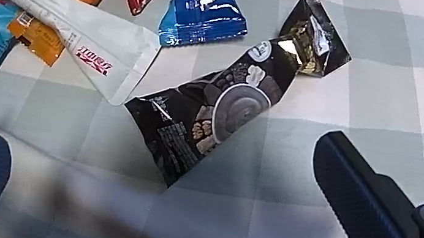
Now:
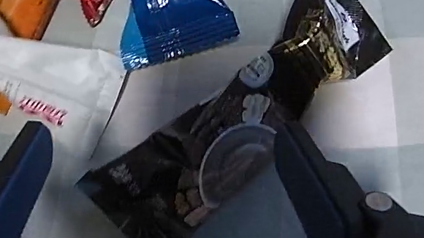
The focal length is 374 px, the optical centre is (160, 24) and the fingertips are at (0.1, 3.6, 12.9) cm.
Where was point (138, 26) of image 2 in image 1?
[175, 16]
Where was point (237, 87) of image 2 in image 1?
[245, 58]
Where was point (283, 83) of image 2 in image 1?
[276, 64]
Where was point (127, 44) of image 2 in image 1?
[165, 27]
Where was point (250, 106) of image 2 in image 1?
[252, 73]
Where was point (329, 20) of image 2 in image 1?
[311, 30]
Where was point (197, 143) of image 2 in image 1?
[214, 89]
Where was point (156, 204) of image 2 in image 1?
[179, 129]
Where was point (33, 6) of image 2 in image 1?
out of view
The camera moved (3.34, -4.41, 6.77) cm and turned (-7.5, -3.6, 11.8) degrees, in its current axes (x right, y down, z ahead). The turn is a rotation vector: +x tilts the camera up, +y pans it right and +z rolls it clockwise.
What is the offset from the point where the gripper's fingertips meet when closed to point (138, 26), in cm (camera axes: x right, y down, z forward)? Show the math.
Same point in image 1: (175, 16)
Lens distortion: small
With the camera's turn undone = (175, 16) rotated by (7.5, 3.6, -11.8) degrees = (192, -39)
Disparity in y = -39 − 26 = -65 px
Pixels from centre = -39 − 24 = -63 px
Depth = (focal length × move down − pixels from centre × move ahead) / disparity = (374 × (-4.41) − (-63) × 6.77) / (-65) = (-1649.34 − (-426.51)) / (-65) = -1222.83 / (-65) = 18.8 cm
Right of the camera = (x − centre x) × depth / focal length = (138 − 160) × 18.8 / 374 = -1.1 cm
Down from the camera = (y − centre y) × depth / focal length = (26 − 24) × 18.8 / 374 = 0.1 cm
From the fingertips = (right, down, depth) − fingertips = (-1.1, 0.1, 18.8) − (0.1, 3.6, 12.9) = (-1.2, -3.5, 5.9) cm
Between the fingers? no
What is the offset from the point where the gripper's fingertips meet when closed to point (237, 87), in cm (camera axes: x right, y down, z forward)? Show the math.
Same point in image 1: (245, 58)
Lens distortion: small
With the camera's turn undone = (245, 58) rotated by (7.5, 3.6, -11.8) degrees = (270, -11)
Disparity in y = -11 − 87 = -98 px
Pixels from centre = -11 − 24 = -35 px
Depth = (focal length × move down − pixels from centre × move ahead) / disparity = (374 × (-4.41) − (-35) × 6.77) / (-98) = (-1649.34 − (-236.95)) / (-98) = -1412.39 / (-98) = 14.4 cm
Right of the camera = (x − centre x) × depth / focal length = (237 − 160) × 14.4 / 374 = 3.0 cm
Down from the camera = (y − centre y) × depth / focal length = (87 − 24) × 14.4 / 374 = 2.4 cm
From the fingertips = (right, down, depth) − fingertips = (3.0, 2.4, 14.4) − (0.1, 3.6, 12.9) = (2.9, -1.2, 1.5) cm
Between the fingers? no
